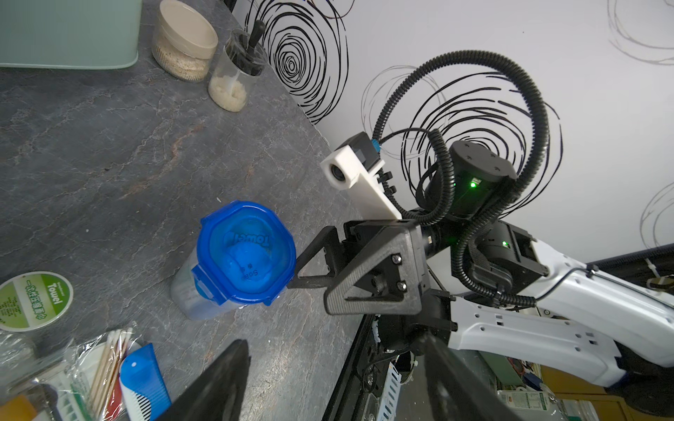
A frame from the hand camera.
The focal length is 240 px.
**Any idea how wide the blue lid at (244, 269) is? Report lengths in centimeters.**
8.3

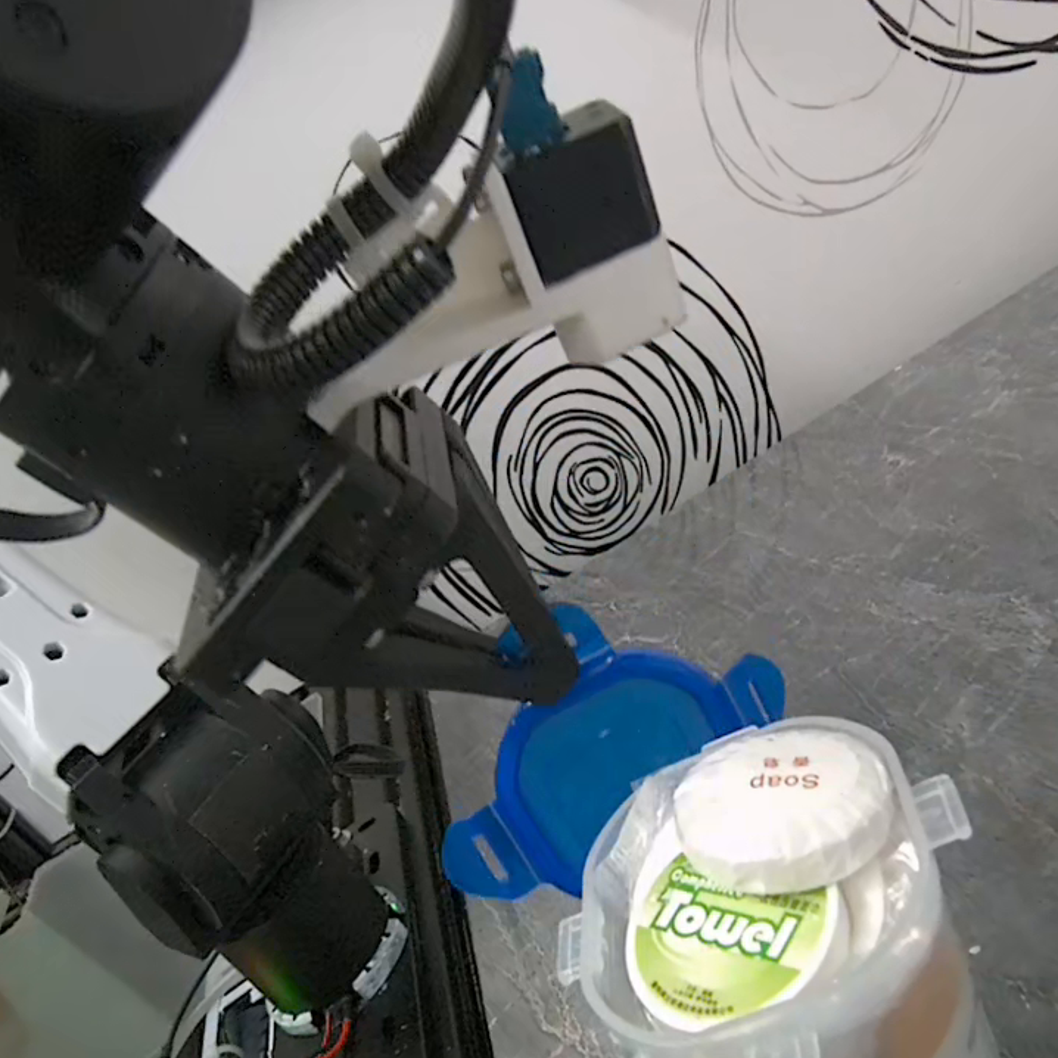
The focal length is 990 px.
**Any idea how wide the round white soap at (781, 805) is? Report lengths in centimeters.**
4.5

